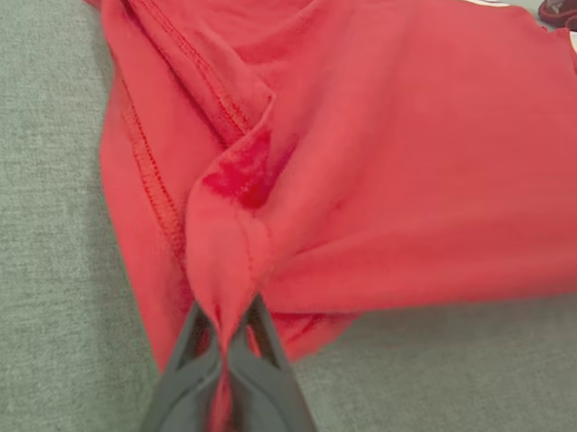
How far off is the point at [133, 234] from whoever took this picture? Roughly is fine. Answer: 15 cm
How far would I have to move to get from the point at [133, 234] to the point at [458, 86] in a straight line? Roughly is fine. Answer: 22 cm
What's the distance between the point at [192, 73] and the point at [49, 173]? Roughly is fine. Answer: 8 cm
